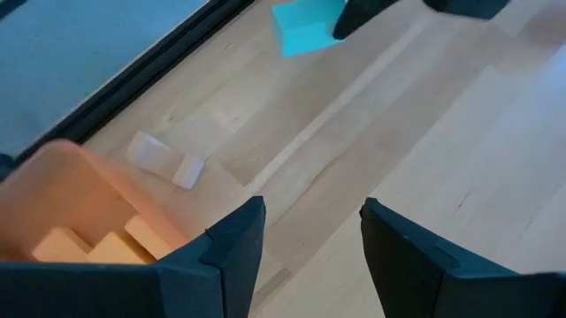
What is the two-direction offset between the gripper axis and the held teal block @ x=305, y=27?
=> 0.2 in right, then 3.1 in up
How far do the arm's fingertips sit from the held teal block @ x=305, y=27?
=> 7.2 in
